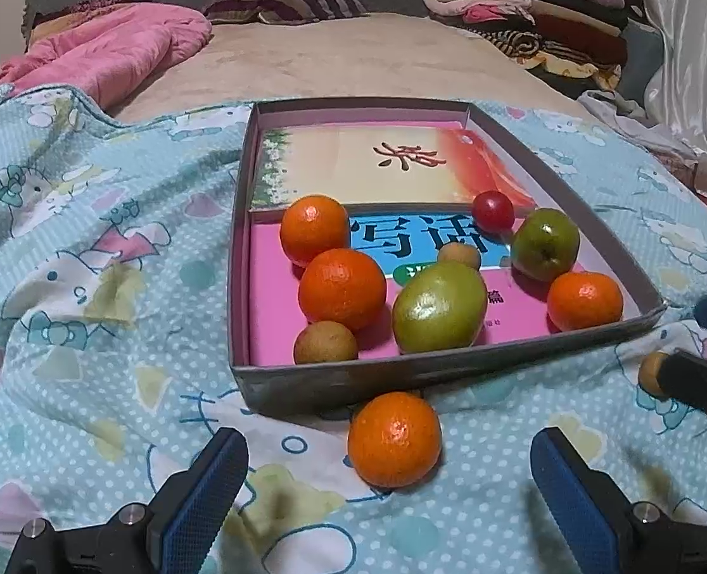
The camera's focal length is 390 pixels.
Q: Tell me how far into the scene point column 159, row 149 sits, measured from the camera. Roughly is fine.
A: 33 cm
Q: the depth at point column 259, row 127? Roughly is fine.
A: 34 cm
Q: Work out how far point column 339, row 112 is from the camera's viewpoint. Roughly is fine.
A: 36 cm
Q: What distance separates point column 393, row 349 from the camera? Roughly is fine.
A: 18 cm
